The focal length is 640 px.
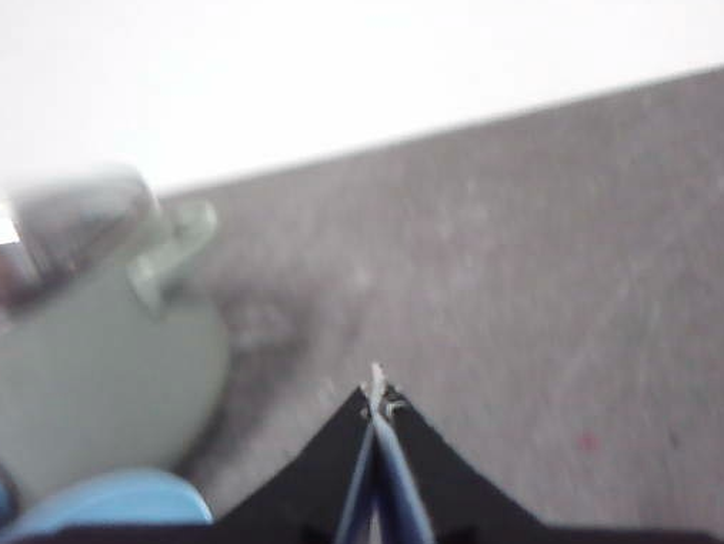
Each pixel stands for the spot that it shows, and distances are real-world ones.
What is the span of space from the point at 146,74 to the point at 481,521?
2.708 feet

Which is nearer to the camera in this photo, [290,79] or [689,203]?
[689,203]

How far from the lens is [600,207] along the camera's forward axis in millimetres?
503

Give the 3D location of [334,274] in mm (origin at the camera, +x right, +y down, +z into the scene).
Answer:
(-23, 2, 539)

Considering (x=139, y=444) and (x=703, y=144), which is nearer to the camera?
(x=139, y=444)

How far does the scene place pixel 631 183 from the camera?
521 millimetres

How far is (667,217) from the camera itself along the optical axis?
1.506ft

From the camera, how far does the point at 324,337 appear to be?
45.8 centimetres

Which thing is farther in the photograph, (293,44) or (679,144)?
(293,44)

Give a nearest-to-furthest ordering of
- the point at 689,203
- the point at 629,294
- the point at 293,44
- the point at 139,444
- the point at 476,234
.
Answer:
the point at 139,444, the point at 629,294, the point at 689,203, the point at 476,234, the point at 293,44

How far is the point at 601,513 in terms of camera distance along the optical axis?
0.269 metres

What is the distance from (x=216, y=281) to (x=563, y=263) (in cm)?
31.5

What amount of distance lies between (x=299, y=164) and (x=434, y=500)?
30.63 inches

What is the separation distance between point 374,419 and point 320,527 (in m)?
0.038

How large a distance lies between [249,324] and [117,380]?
19.2 centimetres

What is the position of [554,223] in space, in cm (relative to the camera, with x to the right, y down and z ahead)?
(15.1, -3.8, 50.2)

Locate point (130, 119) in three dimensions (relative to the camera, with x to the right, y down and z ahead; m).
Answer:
(-0.298, -0.197, 0.843)

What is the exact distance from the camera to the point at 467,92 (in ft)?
2.458

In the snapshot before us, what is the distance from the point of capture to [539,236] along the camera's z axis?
1.617ft

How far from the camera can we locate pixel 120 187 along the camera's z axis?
15.99 inches

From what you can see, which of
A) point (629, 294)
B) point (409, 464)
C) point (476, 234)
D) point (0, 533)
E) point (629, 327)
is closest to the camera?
point (409, 464)

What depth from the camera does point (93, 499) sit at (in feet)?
0.960

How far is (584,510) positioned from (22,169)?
2.912 feet
